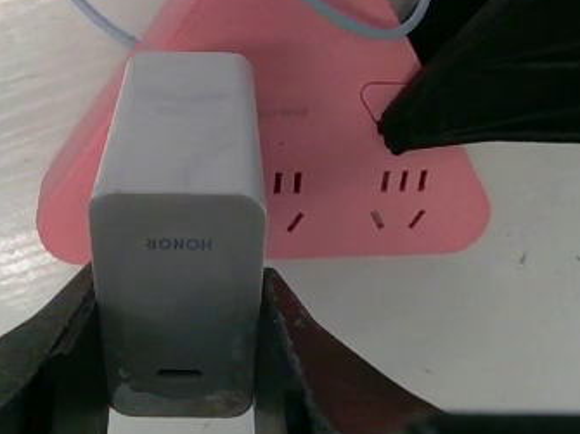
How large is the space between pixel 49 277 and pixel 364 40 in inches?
5.47

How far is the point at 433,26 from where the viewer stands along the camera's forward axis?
0.228 m

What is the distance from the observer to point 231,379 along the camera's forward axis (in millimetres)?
129

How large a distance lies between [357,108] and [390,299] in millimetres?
97

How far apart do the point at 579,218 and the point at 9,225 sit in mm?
222

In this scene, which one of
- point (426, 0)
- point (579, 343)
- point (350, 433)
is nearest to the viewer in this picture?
point (350, 433)

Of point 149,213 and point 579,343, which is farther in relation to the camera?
point 579,343

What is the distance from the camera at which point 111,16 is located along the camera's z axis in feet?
0.727

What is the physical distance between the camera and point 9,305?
0.792 ft

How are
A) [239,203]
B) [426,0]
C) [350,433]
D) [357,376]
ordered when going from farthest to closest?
[426,0] → [239,203] → [357,376] → [350,433]

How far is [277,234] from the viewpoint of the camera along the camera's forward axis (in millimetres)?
222

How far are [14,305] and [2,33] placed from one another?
9.8 centimetres

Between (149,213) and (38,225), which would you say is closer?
(149,213)

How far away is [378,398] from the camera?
8.1cm

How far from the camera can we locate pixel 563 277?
292 mm

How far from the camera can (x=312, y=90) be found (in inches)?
7.97

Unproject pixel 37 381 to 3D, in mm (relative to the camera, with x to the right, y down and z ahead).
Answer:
(-32, 21, 82)

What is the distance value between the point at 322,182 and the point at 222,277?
105 mm

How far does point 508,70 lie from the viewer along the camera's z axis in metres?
0.192

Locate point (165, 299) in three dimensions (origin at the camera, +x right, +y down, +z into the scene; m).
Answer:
(-0.022, 0.015, 0.118)

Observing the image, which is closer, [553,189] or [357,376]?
[357,376]

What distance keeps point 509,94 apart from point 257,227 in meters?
0.114

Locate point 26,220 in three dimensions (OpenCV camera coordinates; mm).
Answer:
(-94, 1, 234)
